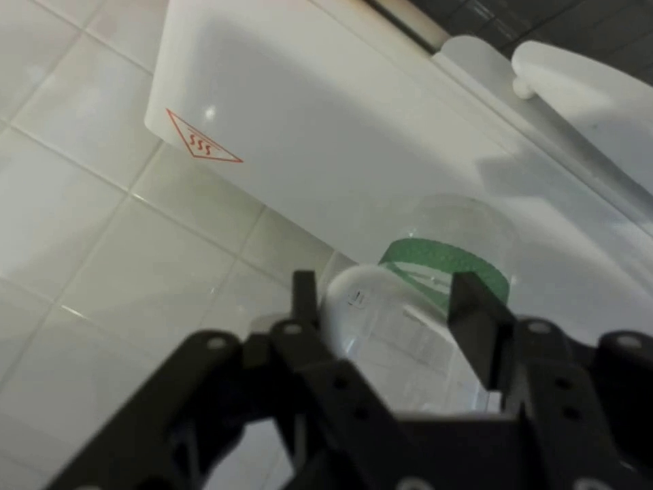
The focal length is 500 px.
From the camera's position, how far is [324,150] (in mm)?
265

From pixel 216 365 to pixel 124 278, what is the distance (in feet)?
1.120

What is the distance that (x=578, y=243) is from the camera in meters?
0.240

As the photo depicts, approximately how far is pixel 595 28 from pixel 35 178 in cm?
41.8

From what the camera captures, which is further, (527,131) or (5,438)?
(5,438)

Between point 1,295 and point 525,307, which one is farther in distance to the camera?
point 1,295

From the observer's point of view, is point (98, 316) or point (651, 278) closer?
point (651, 278)

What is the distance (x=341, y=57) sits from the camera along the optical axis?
0.648ft

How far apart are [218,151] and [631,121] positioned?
9.14 inches

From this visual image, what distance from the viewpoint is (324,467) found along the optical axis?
0.277ft

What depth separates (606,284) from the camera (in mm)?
261

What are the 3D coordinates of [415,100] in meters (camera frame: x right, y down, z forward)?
(0.035, -0.058, 0.201)

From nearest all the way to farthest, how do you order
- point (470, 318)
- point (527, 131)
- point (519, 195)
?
point (470, 318)
point (527, 131)
point (519, 195)

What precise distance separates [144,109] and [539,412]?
1.439 ft

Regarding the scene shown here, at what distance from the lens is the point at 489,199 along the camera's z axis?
23.9 centimetres

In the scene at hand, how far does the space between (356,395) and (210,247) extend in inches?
14.61

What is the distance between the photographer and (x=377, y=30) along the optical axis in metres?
0.179

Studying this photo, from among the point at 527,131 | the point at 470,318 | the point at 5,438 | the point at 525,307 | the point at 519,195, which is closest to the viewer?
the point at 470,318

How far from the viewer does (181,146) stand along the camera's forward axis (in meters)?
0.347

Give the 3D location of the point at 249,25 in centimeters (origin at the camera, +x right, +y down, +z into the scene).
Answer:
(-3.2, -9.0, 20.3)

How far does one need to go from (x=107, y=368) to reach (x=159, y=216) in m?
0.136

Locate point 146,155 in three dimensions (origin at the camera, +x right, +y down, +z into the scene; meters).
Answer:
(-0.162, -0.081, 0.440)

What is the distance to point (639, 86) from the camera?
17.3cm
